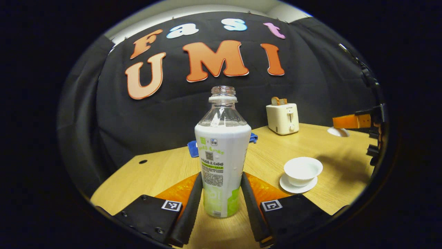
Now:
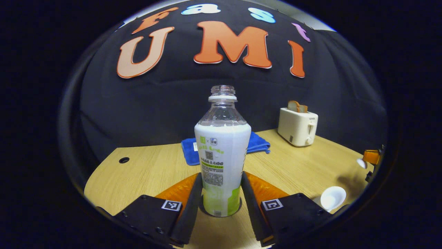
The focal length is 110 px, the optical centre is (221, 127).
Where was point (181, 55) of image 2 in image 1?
[177, 77]
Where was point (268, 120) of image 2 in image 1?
[257, 119]
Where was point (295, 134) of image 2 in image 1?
[279, 124]
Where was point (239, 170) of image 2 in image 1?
moved
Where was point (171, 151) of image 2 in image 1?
[179, 153]
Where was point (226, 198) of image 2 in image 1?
moved
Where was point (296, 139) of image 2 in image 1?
[280, 128]
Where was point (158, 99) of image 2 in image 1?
[166, 113]
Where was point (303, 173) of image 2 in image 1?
[282, 151]
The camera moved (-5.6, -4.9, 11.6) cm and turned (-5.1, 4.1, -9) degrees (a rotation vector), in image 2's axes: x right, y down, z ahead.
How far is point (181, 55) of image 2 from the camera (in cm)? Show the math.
Same point in image 1: (177, 77)
Lens distortion: too large to triangulate
Depth ~ 31.9 cm
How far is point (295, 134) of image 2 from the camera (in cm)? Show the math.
Same point in image 1: (279, 124)
Lens distortion: too large to triangulate
Depth ~ 34.2 cm
